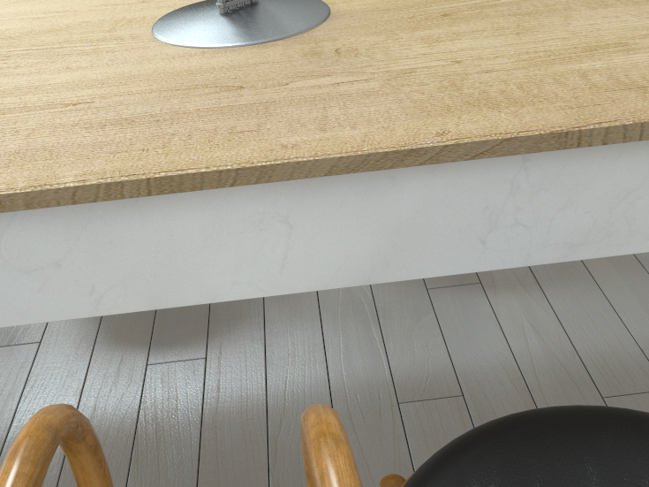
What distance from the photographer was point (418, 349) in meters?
1.71

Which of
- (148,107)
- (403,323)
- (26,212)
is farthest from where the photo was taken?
(403,323)

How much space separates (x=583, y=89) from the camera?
2.69ft

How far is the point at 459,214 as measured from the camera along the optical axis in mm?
838

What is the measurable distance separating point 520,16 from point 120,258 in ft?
2.03

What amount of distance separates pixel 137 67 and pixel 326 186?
1.15 ft

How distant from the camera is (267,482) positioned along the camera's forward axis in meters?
1.44

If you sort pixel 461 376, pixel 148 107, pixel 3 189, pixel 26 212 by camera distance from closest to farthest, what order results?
pixel 3 189
pixel 26 212
pixel 148 107
pixel 461 376

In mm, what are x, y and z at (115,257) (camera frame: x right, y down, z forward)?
(-222, 15, 830)

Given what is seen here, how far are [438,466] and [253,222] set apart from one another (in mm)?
314

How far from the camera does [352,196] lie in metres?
0.81

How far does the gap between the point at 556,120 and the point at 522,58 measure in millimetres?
180

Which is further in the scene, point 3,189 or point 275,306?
point 275,306

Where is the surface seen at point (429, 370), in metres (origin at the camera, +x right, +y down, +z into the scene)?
(0.22, 0.26, 1.65)

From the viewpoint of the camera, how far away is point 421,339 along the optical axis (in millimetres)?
1732

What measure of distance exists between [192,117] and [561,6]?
555 mm

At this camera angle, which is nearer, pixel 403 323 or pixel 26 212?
pixel 26 212

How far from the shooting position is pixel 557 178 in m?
0.82

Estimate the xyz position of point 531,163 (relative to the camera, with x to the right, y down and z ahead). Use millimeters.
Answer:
(215, -83, 812)

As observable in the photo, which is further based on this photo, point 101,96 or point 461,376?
point 461,376

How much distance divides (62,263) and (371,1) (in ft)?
2.04

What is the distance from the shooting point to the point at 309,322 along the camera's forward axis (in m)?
1.82

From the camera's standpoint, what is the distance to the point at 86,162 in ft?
2.52
